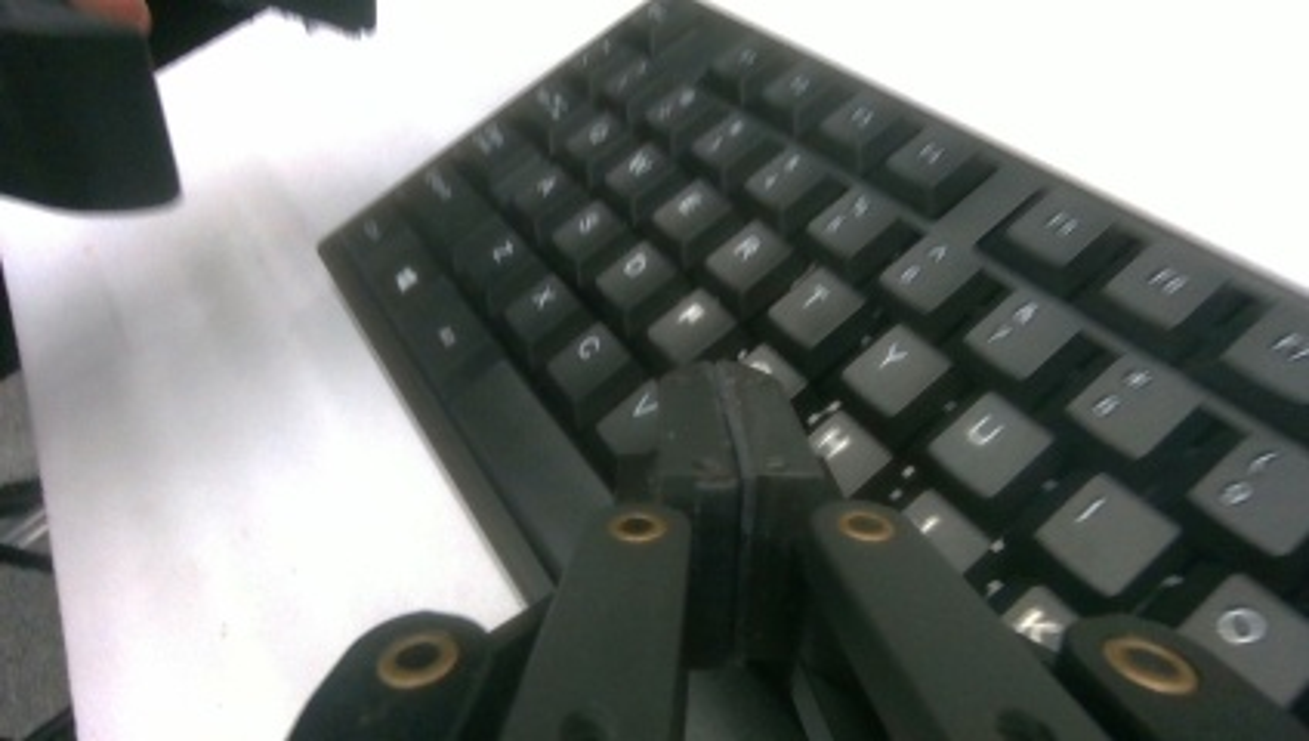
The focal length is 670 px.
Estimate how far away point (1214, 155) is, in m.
0.146
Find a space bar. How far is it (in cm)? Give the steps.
Pixel: (551, 489)
Edge pixels: (498, 491), (566, 438)
Apparent size = sqrt((566 - 498)^2 + (491 - 438)^2) = 86 px
Physical size: about 1.6 cm
Distance = focal length * physical size / apparent size = 670 * 1.6 / 86 = 12.5 cm
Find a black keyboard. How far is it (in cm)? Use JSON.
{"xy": [705, 205], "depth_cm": 14.5}
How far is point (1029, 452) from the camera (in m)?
0.101
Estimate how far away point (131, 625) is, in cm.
15.1
